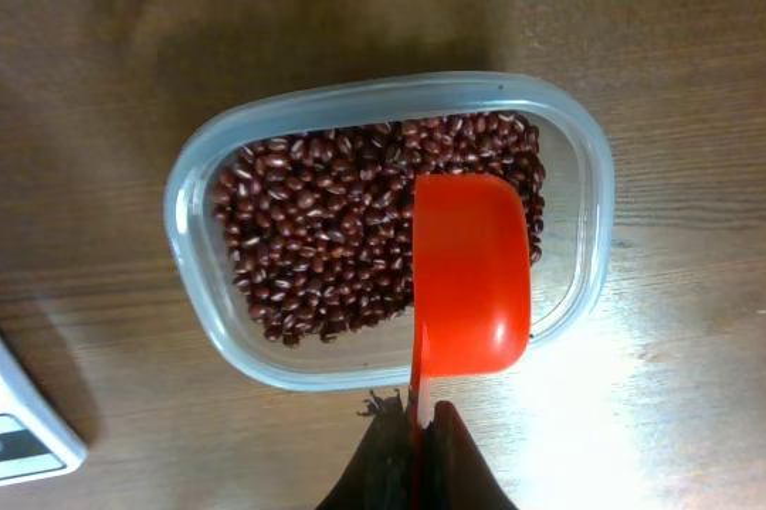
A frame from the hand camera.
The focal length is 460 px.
the scale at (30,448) vert. offset from the gripper axis, wrist cam	142 millimetres down
the scale depth value	265 millimetres
the scale side-to-side offset from the gripper axis	230 millimetres left
